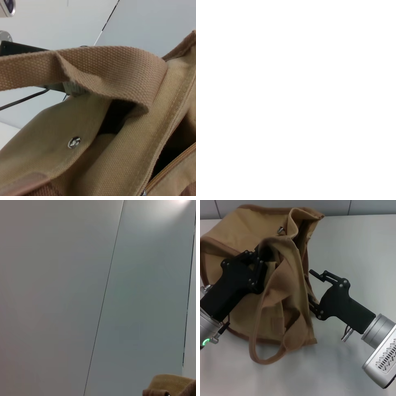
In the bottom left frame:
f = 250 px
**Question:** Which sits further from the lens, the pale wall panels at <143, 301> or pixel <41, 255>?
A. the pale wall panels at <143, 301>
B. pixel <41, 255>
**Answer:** A

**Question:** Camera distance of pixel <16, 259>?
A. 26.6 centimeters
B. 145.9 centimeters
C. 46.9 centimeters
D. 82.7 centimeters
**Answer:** C

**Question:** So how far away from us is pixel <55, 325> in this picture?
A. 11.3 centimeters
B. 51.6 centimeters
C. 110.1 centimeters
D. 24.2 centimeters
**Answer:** B

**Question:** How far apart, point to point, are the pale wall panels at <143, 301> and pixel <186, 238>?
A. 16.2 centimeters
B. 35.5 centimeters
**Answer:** B

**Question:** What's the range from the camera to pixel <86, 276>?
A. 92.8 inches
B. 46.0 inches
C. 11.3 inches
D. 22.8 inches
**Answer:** D

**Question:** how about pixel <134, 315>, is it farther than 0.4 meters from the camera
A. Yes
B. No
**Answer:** A

